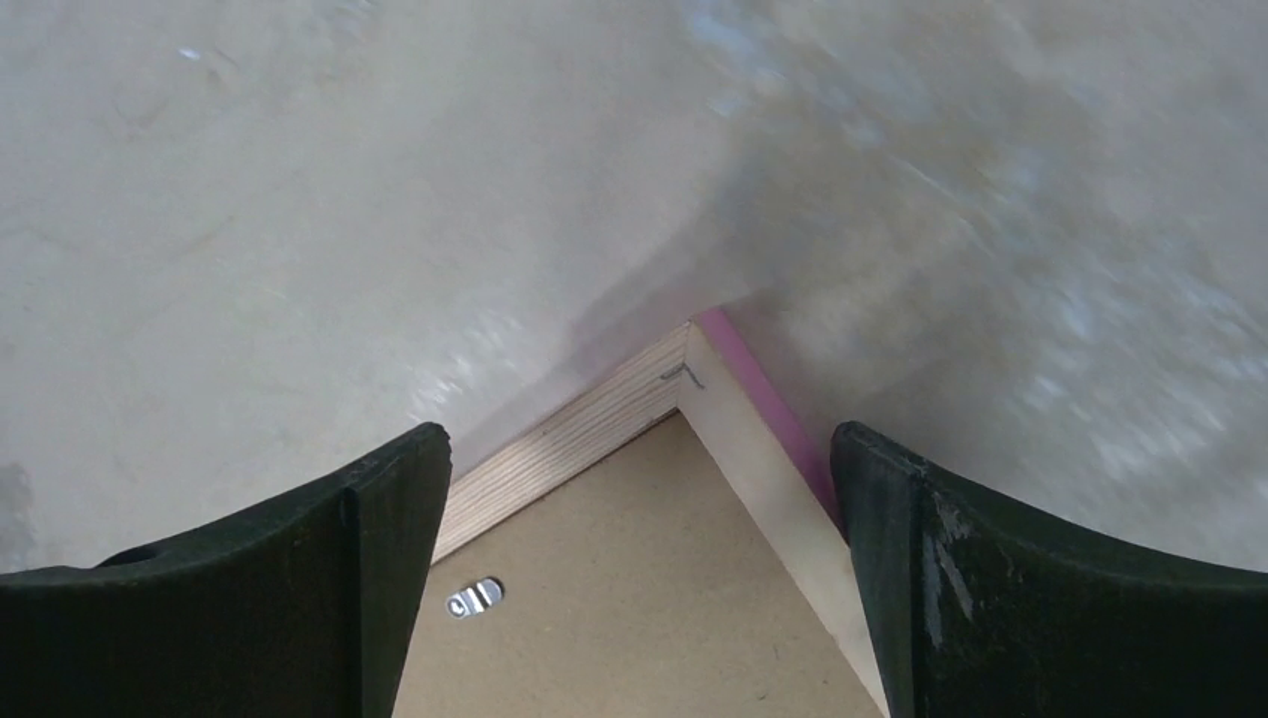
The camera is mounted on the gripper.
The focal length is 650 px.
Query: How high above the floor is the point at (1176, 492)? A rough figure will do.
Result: 0 cm
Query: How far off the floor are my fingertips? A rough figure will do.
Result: 2 cm
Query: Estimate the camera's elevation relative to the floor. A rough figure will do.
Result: 15 cm
